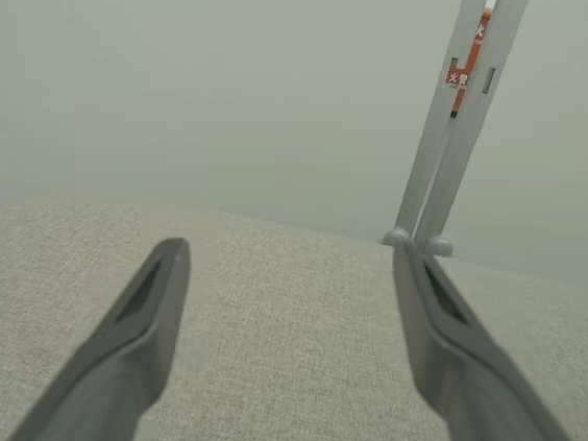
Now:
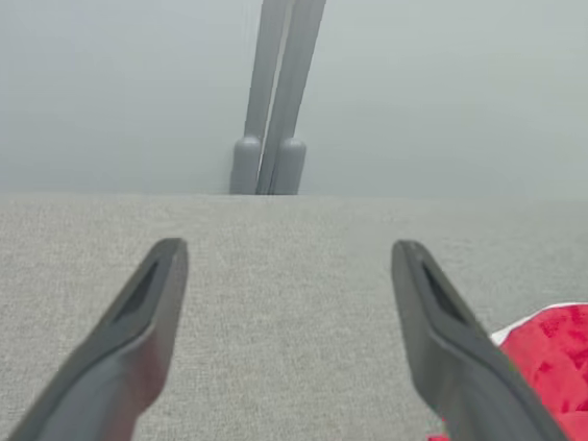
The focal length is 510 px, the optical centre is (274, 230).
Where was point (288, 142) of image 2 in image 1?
[436, 239]
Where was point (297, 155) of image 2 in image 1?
[444, 251]
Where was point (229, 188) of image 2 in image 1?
hidden
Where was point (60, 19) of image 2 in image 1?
[261, 106]
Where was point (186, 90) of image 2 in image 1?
[349, 177]
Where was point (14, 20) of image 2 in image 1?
[226, 103]
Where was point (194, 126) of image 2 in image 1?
[350, 211]
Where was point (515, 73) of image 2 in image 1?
out of view
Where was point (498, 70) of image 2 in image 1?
out of view
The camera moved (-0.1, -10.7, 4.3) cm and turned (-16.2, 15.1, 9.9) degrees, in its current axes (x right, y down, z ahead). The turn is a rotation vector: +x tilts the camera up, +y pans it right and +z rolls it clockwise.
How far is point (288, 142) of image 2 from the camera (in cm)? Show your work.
In image 1: (436, 239)
Lens distortion: small
Without the rotation = (436, 239) rotated by (16.2, -15.1, -9.9) degrees = (286, 78)
Parallax in y = 78 - 142 = -64 px
Pixels from centre = 78 - 230 = -152 px
Depth = (focal length × move down - pixels from centre × move ahead) / parallax = (510 × (-10.7) - (-152) × 4.3) / (-64) = (-5457 - (-653.6)) / (-64) = -4803.4 / (-64) = 75.1 cm
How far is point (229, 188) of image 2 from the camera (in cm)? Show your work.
In image 1: hidden, so can't triangulate
Depth ≈ 79.0 cm
